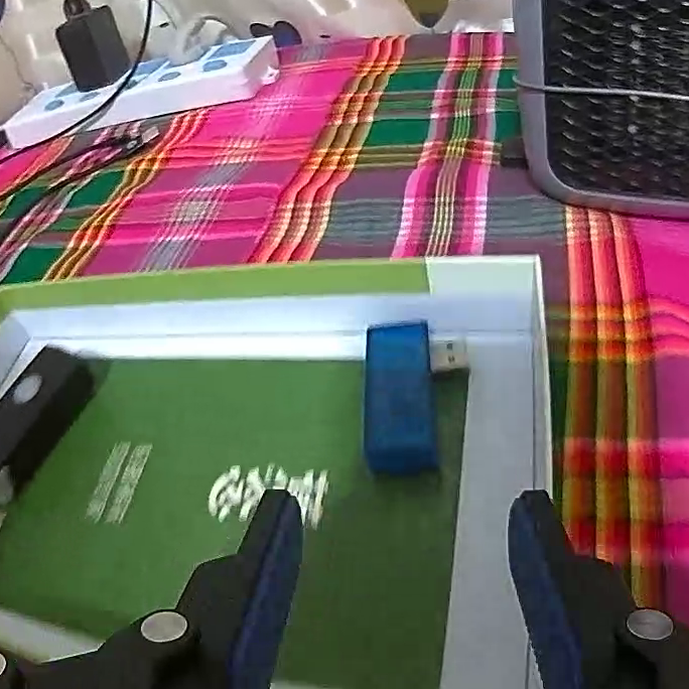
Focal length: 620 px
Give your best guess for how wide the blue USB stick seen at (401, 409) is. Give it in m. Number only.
0.022
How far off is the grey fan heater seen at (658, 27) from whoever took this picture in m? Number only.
0.192
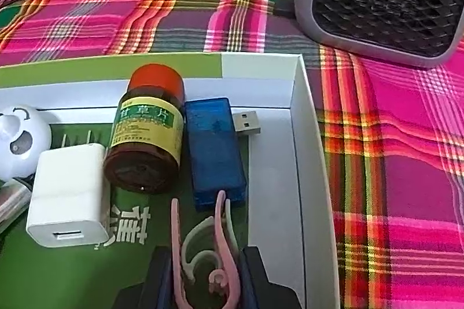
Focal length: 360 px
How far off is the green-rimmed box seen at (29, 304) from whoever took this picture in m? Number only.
0.126
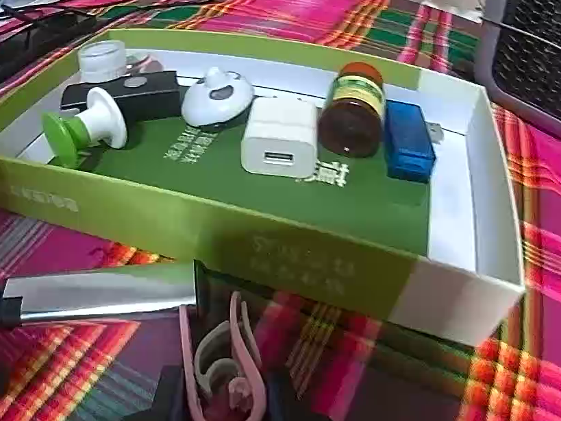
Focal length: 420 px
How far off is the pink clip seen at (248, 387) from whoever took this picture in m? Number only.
0.114
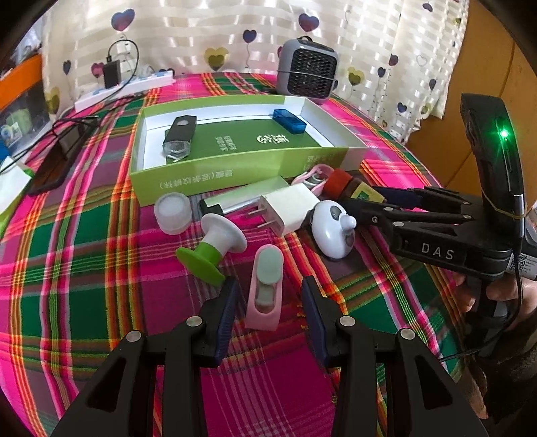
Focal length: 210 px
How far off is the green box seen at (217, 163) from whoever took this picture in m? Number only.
0.147
